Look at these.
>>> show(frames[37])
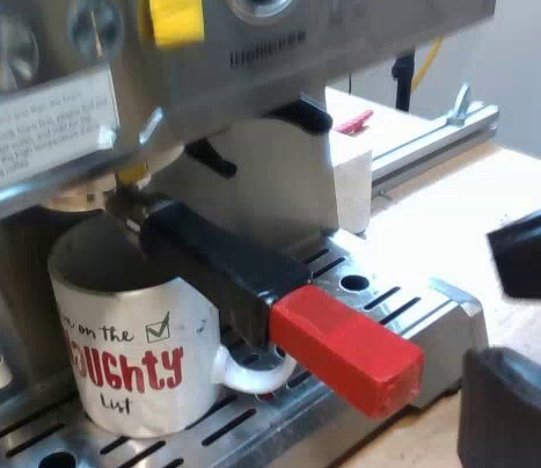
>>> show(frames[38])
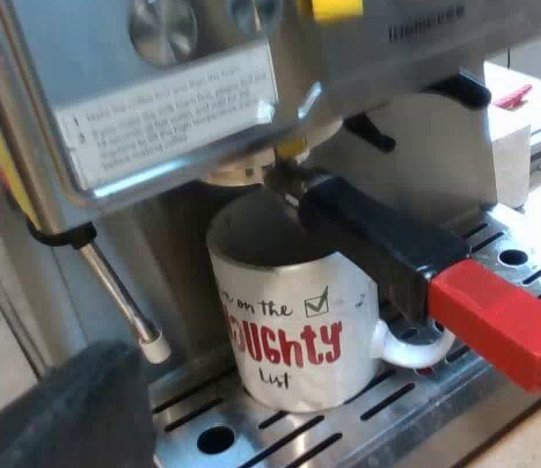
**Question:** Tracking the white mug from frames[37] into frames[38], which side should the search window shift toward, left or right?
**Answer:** right

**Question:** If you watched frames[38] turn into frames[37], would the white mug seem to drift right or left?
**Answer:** left

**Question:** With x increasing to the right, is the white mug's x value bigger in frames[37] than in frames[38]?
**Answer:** no

